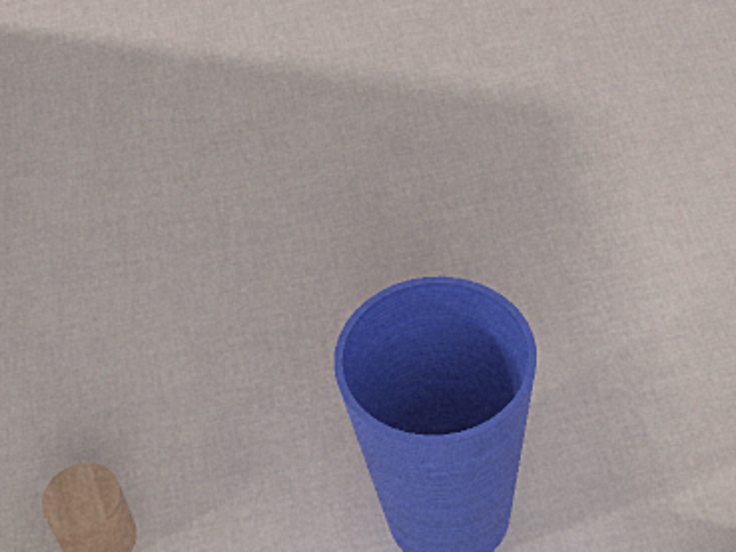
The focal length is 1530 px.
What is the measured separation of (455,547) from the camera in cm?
59.2

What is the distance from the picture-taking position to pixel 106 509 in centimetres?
60.1

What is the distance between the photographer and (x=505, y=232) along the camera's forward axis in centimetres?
71.5

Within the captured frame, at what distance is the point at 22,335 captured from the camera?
0.70m

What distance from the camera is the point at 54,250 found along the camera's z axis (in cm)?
73.1

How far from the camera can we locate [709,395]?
650 millimetres

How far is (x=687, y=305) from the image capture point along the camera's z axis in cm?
68.0

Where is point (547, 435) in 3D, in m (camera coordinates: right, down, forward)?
(0.075, 0.067, 0.644)

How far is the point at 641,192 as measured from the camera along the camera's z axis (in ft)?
2.37

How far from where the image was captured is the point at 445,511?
0.56 m
